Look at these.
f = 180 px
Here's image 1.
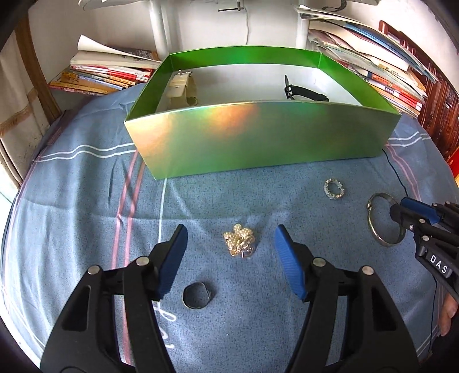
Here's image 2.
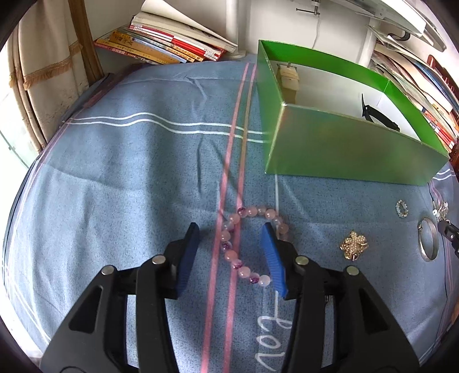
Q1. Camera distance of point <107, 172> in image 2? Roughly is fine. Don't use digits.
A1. Six inches

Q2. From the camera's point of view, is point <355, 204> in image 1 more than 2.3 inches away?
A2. Yes

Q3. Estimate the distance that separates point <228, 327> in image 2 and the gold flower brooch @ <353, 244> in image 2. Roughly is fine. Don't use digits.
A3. Four inches

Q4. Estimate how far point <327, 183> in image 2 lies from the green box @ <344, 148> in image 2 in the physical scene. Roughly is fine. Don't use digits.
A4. Two inches

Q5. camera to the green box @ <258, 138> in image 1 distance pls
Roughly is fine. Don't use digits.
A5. Five inches

